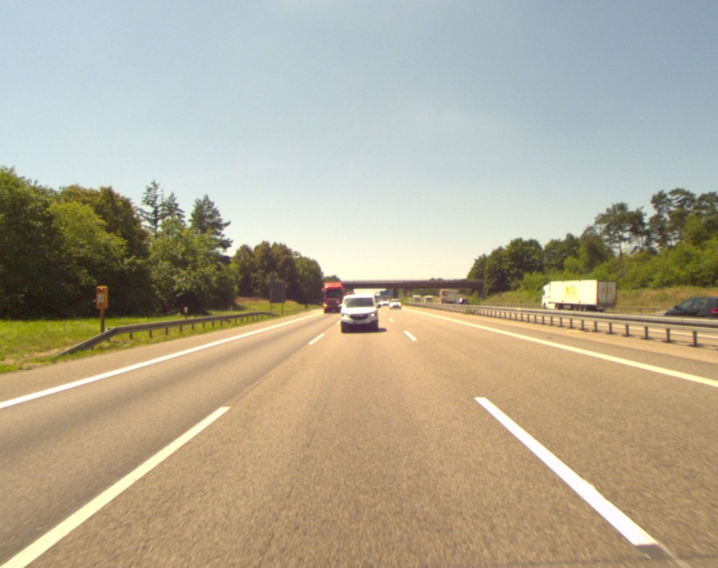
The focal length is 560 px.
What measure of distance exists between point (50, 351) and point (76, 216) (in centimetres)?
2208

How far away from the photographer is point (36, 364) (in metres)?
15.4

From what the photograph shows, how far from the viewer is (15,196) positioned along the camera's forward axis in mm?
36225

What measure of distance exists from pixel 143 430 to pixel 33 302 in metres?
36.0

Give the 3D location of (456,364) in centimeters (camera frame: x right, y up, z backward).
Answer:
(230, -191, -1311)

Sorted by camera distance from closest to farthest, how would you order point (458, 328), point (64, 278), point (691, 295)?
point (458, 328) → point (64, 278) → point (691, 295)

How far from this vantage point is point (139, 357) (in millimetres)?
17994

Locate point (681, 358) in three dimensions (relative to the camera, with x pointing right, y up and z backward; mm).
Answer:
(7223, -1693, -12396)

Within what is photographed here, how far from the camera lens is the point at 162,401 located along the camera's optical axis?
977 cm

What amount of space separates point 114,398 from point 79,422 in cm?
202

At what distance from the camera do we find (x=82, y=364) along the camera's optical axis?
16302 millimetres

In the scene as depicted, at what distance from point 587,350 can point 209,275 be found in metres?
38.3

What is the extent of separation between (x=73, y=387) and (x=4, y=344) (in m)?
10.3

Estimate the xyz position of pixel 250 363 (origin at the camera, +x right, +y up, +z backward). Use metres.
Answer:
(-2.92, -2.18, -15.20)

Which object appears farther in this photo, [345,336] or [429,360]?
[345,336]

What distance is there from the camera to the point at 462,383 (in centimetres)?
1029

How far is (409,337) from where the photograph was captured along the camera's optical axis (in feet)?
71.4

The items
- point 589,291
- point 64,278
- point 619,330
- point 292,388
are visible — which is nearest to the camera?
point 292,388

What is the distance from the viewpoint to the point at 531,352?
1482cm

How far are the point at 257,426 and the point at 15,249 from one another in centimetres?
3442

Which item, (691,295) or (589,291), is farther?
(589,291)

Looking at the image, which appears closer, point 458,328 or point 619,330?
point 619,330

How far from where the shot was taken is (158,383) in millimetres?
11932
